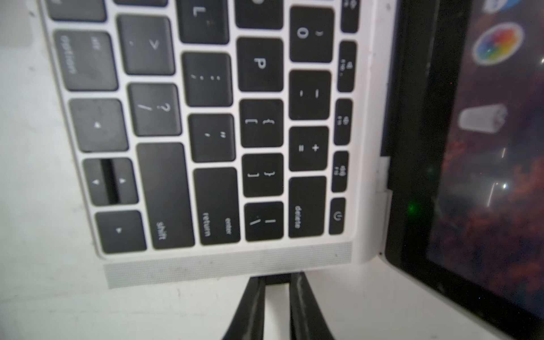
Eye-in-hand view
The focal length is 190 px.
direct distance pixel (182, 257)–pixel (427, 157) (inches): 3.6
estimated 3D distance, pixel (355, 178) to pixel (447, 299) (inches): 2.0
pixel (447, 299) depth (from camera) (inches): 2.7
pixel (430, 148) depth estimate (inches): 2.6
